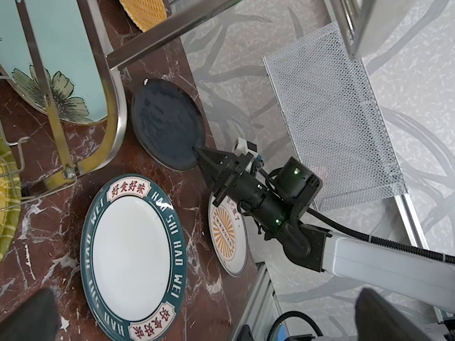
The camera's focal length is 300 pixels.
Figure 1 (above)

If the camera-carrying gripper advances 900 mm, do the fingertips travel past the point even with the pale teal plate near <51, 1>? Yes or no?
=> Yes
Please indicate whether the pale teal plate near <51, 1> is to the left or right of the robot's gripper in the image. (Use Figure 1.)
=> Left
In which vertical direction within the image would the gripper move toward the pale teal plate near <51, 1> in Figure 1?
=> Up
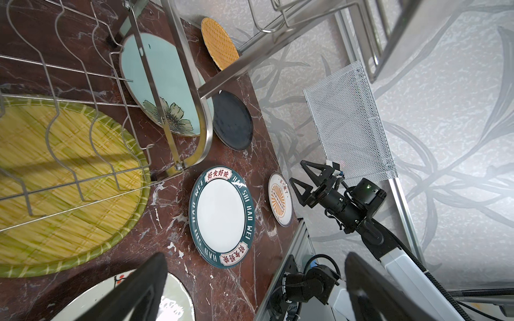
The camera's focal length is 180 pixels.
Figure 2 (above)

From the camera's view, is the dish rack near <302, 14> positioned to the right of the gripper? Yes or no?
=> Yes
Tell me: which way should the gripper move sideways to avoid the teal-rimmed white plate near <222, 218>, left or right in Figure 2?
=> Right
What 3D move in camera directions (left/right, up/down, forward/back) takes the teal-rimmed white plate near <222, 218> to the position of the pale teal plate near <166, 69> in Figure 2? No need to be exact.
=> Left 113 mm, up 301 mm, back 21 mm
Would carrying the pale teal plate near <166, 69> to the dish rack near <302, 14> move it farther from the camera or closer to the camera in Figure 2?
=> Closer
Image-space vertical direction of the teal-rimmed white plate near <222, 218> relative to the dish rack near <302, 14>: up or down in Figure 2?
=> Down
